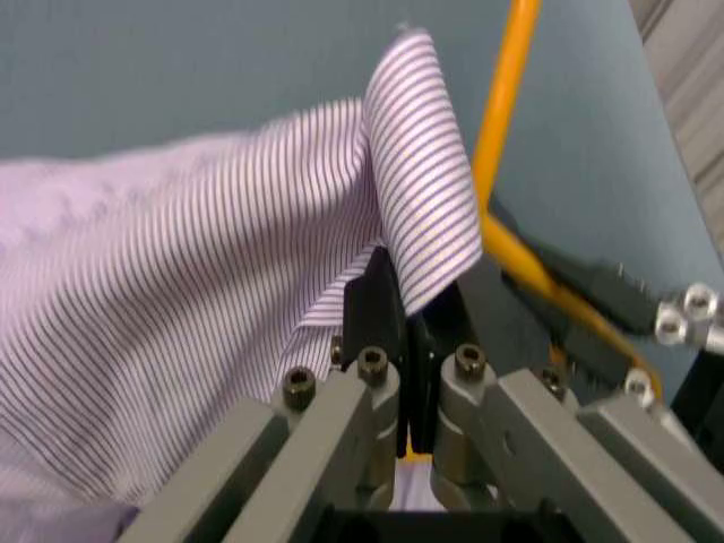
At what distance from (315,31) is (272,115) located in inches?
4.66

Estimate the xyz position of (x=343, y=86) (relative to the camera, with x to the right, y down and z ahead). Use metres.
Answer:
(-0.026, -0.228, 0.596)

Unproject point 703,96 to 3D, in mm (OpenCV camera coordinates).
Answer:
(788, -305, 837)

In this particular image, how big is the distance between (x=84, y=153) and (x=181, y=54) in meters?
0.174

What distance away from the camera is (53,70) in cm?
43.5

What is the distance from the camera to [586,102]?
53.0 cm

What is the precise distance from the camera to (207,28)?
0.472 m

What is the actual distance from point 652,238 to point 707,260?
5.7 centimetres

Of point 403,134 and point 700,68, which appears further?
point 700,68

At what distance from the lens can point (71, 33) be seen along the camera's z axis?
421 millimetres

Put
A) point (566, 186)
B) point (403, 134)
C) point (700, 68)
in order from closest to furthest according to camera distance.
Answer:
point (403, 134) → point (566, 186) → point (700, 68)

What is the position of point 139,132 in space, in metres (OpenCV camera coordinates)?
(-0.311, -0.150, 0.516)

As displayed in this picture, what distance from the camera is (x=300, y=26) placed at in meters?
0.515

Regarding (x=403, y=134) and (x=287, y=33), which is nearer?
(x=403, y=134)

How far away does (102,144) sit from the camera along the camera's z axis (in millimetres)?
506

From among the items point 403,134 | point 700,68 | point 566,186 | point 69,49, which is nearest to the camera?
point 403,134

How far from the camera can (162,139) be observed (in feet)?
1.751

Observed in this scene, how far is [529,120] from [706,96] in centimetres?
55.5

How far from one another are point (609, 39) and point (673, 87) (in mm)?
559

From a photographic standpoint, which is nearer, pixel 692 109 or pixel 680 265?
pixel 680 265

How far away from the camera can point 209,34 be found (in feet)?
1.565

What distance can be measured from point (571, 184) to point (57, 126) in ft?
2.401

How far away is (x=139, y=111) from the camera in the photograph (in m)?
0.500
